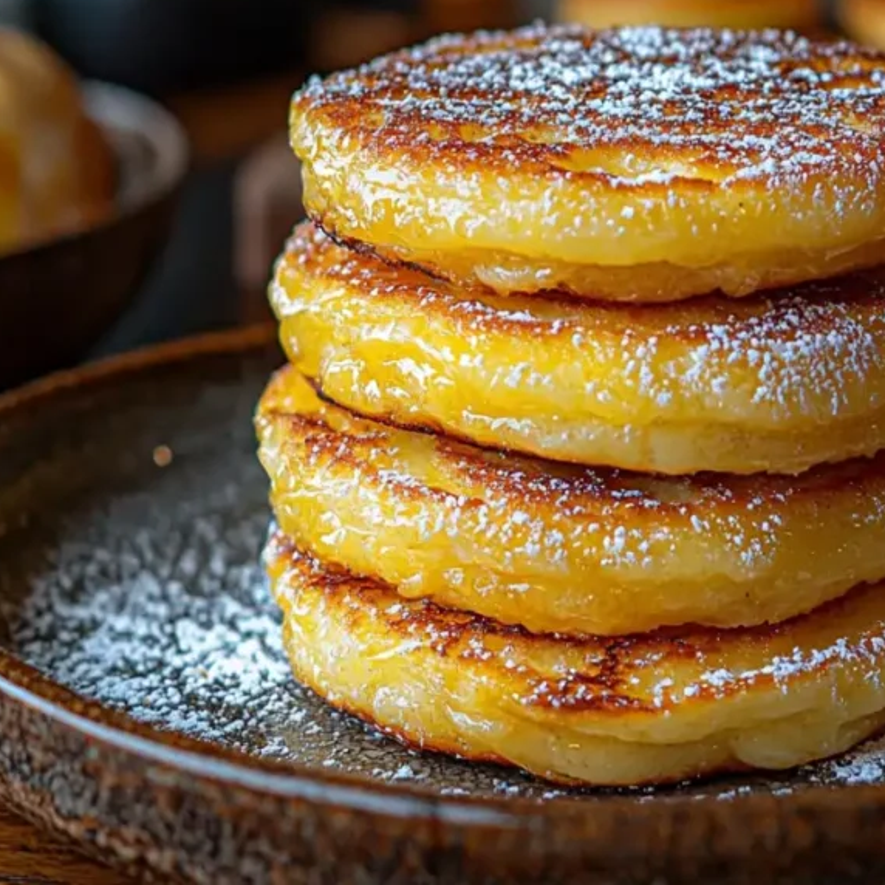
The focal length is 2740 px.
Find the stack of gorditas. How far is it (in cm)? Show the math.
Location: (632, 395)
Edges: (478, 755), (789, 33)
Span in the image = √((789 − 478)² + (755 − 33)²) = 786 px
Actual span ≈ 11.1 cm
Depth = focal length × actual span / span in the image = 2740 × 11.1 / 786 = 38.7 cm
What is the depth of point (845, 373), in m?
0.378
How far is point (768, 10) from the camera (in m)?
0.851
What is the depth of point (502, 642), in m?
0.388
